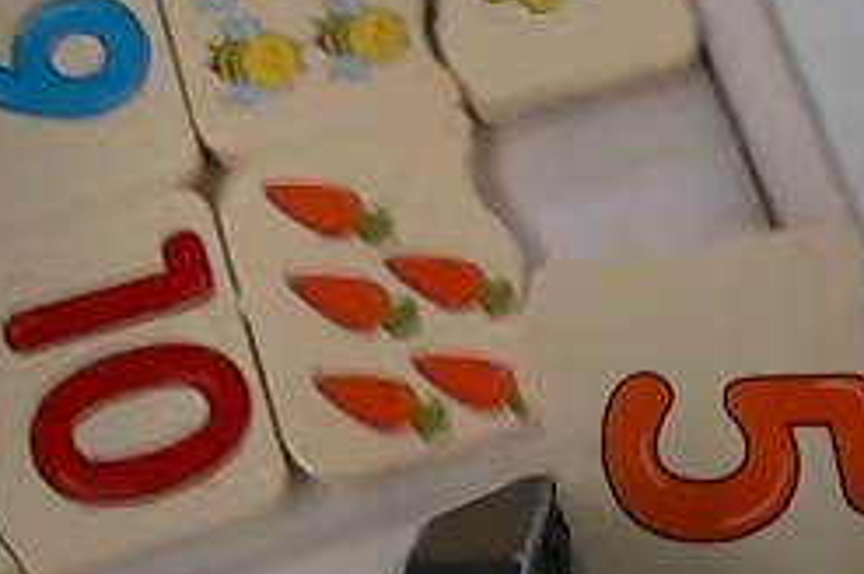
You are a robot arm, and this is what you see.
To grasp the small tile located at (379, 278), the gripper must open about 2.8 cm.
